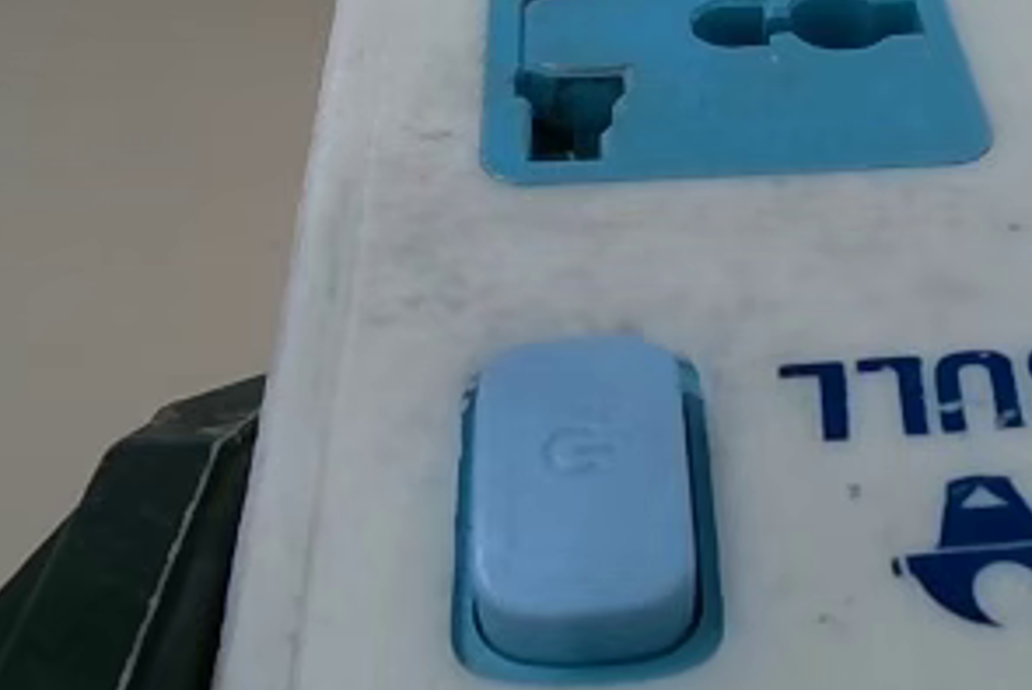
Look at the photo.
How much is the width of the pale blue switch?
1.1 centimetres
Could you estimate how far the pale blue switch is from the camera?
1. 21.0 centimetres 2. 11.7 centimetres 3. 3.7 centimetres 4. 6.6 centimetres
4.
Give an estimate of the overall length of the pale blue switch.
1.7 centimetres
